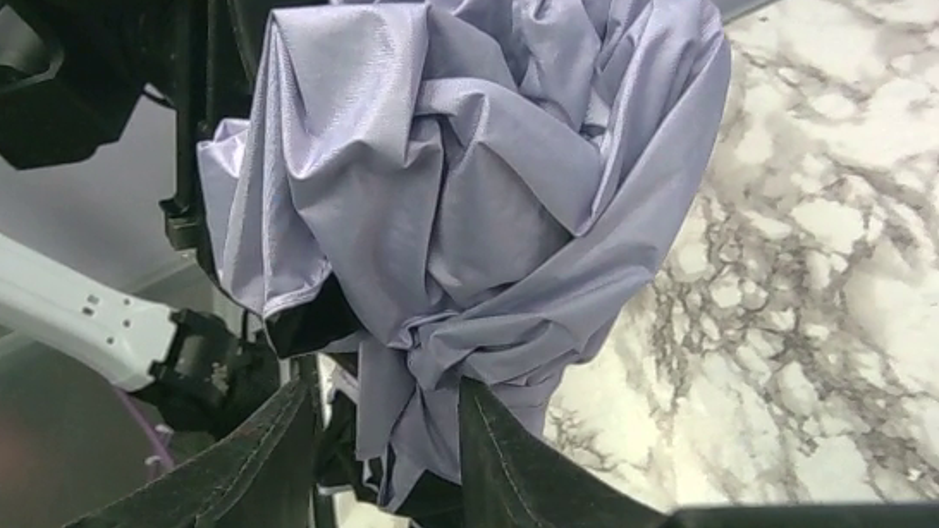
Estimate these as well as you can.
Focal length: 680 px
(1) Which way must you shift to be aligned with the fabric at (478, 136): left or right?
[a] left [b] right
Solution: [b] right
